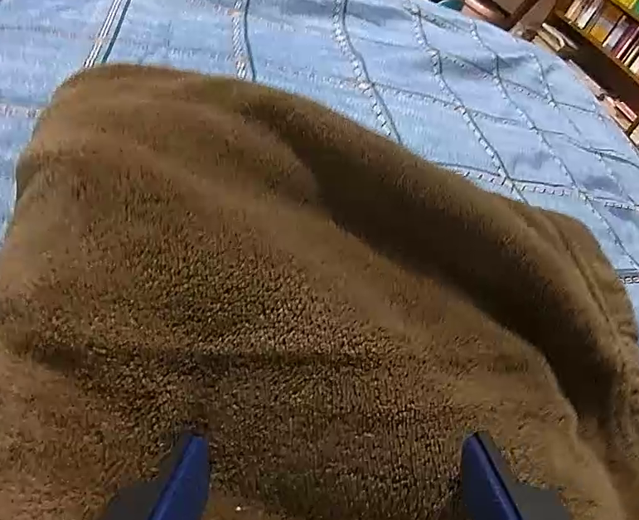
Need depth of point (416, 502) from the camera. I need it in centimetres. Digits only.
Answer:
12.1
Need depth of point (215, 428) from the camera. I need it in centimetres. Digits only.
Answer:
12.1
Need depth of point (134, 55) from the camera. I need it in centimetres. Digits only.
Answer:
37.3
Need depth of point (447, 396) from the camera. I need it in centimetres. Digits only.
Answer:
14.2
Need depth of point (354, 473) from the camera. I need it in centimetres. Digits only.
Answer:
12.2
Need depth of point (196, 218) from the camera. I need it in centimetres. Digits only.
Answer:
14.5
